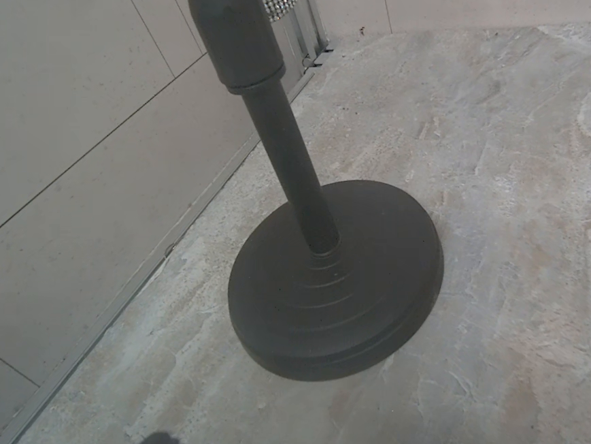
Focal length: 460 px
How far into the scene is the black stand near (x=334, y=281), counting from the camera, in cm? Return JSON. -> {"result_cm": 22.2}
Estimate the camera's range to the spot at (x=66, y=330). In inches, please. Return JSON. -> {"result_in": 13.7}
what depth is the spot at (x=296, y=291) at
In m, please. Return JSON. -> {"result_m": 0.229}
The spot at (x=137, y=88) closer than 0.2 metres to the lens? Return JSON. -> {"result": false}
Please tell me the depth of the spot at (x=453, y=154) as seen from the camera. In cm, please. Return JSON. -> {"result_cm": 27.7}
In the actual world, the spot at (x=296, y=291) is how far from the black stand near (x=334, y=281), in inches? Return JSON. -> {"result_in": 0.8}
